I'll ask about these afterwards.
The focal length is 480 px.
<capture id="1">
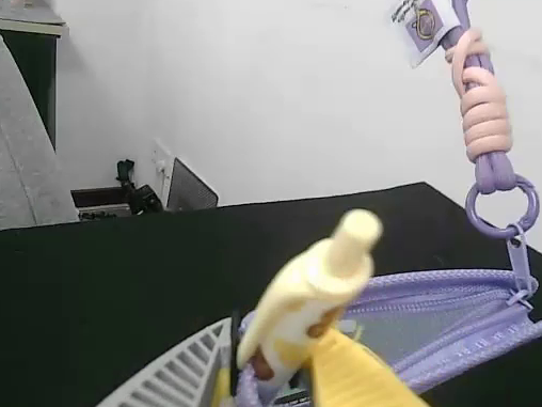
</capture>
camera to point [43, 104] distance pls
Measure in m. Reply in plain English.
From the viewpoint of this photo, point [43, 104] is 1.62m away.

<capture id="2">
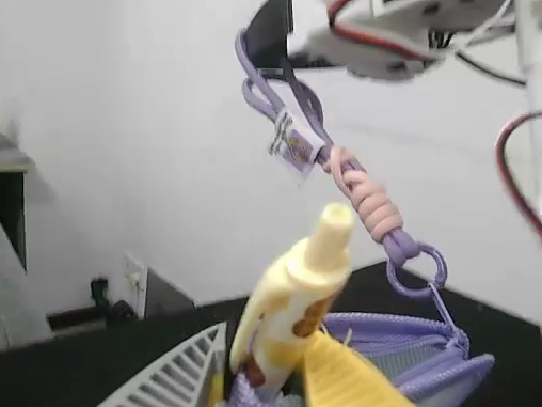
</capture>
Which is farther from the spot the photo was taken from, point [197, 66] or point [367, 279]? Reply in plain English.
Checking point [197, 66] against point [367, 279], the farther from the camera turns out to be point [197, 66].

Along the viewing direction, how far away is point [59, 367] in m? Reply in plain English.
The image puts point [59, 367] at a depth of 0.45m.

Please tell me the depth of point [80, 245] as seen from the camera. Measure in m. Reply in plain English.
Point [80, 245] sits 1.75m from the camera.

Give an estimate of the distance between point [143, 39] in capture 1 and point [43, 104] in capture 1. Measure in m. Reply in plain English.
Point [143, 39] in capture 1 and point [43, 104] in capture 1 sit about 0.40m from each other.

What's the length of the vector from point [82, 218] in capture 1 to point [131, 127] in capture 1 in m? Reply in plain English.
The segment joining point [82, 218] in capture 1 and point [131, 127] in capture 1 has a length of 0.37m.

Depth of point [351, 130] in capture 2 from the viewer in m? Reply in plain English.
In camera coordinates, point [351, 130] in capture 2 has a depth of 0.88m.

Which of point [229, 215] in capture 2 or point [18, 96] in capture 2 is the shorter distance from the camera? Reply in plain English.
Comparing point [229, 215] in capture 2 and point [18, 96] in capture 2, the smaller distance from the camera belongs to point [229, 215] in capture 2.

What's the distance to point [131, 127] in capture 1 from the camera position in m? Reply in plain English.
From the lens, point [131, 127] in capture 1 is about 1.77m away.

